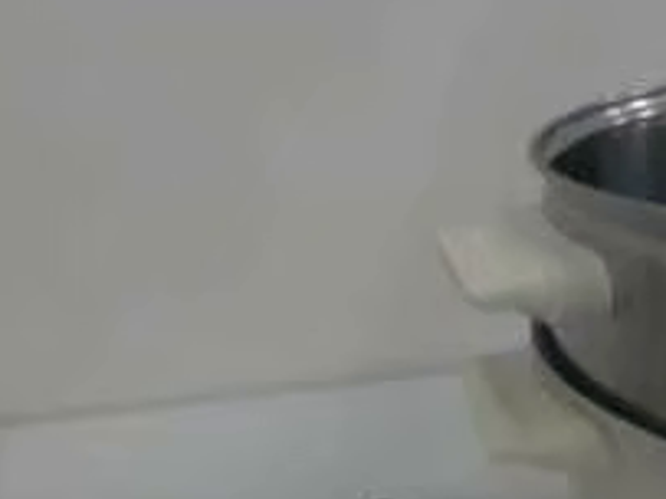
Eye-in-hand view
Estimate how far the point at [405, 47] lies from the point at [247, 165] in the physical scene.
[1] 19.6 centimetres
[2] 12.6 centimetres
2

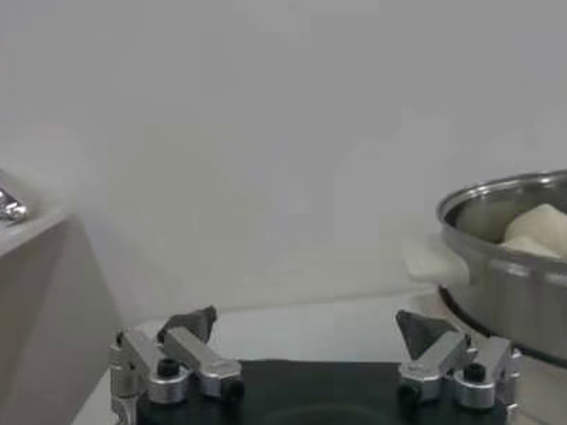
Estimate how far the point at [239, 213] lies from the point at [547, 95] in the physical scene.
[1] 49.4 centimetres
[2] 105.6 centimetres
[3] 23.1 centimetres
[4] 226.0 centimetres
1

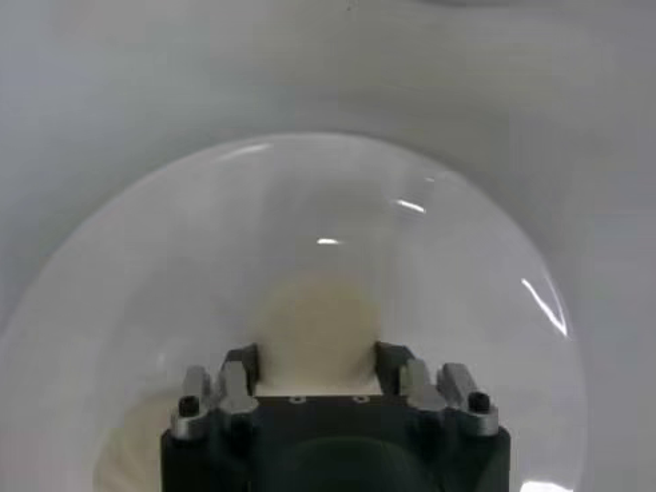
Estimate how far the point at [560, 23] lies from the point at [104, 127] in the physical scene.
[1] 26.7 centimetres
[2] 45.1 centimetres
1

